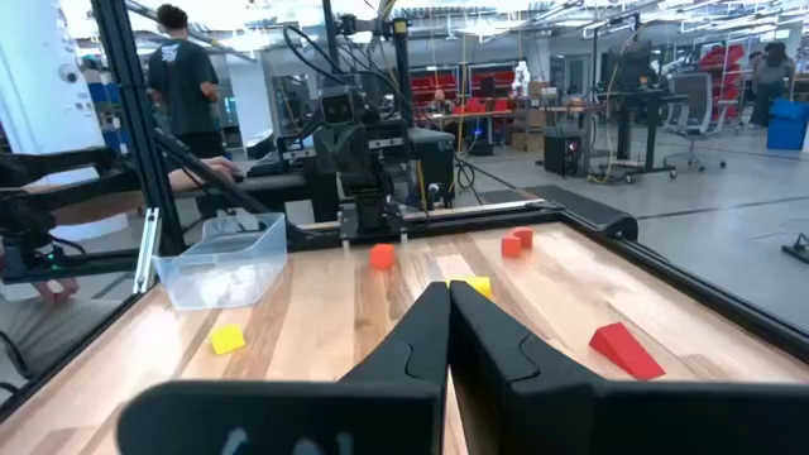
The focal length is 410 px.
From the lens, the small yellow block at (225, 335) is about 0.465 m away.
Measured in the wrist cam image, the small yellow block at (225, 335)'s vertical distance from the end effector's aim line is 0.220 m down.
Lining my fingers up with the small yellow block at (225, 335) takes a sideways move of 0.221 m to the left.
